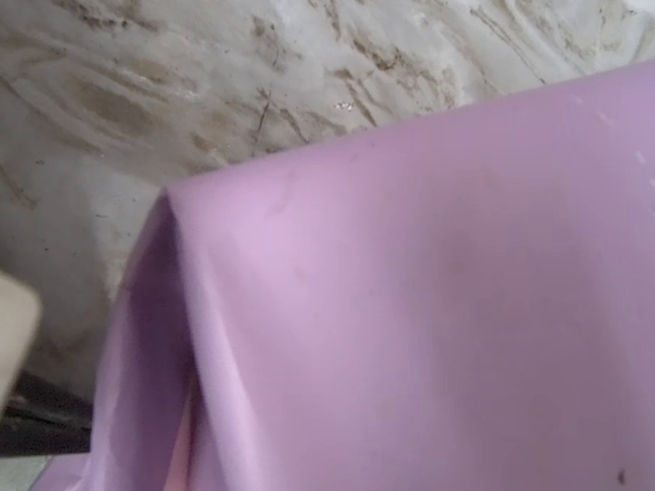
If I'm looking through this camera, how far away is the paper-covered bulge at pixel <499, 324>? A rough figure will do. Answer in a sentence.

From the lens, the paper-covered bulge at pixel <499, 324> is about 4 in away.

quick q: pixel <518, 386> under 2.3 in from the cam? Yes or no?

No

Can you see whether pixel <363, 63> or pixel <618, 305> is farther from the camera? Answer in a sentence.

Of the two, pixel <363, 63> and pixel <618, 305>, the farther is pixel <363, 63>.

Is pixel <121, 250> nearer to the camera than pixel <542, 344>, or the other way round? Answer in a sentence.

Comparing how far pixel <542, 344> and pixel <121, 250> are from the camera, the nearer is pixel <542, 344>.

Looking at this photo, what's the depth of pixel <419, 48>? A rough figure will do. Answer in a sentence.

The scene depth at pixel <419, 48> is 8 in.

Tell me the distance from the viewpoint to pixel <7, 99>. A rough figure will do. Answer in a sentence.

The distance between the lens and pixel <7, 99> is 6 in.

